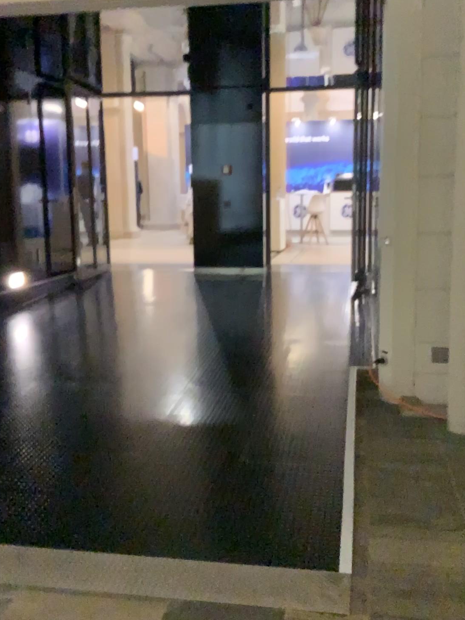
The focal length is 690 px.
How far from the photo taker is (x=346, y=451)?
4010 millimetres

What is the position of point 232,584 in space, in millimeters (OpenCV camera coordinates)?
(0, 1085, 2750)

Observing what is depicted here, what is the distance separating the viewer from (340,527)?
3189 millimetres

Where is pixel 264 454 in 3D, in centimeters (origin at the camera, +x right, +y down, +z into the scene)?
(18, 82, 392)

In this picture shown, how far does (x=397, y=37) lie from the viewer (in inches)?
182

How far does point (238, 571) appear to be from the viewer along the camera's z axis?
2.82 m

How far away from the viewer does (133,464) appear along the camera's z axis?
3.84m

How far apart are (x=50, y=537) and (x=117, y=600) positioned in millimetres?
636

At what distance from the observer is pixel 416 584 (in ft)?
9.09

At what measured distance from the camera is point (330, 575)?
282cm

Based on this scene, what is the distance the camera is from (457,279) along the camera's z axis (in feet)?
14.0

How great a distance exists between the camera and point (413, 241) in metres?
4.79

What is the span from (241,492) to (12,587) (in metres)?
1.17

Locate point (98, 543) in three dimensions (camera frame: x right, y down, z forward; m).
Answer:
(-0.59, 1.04, 3.10)

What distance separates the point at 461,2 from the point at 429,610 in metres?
3.36

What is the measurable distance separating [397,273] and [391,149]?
88cm
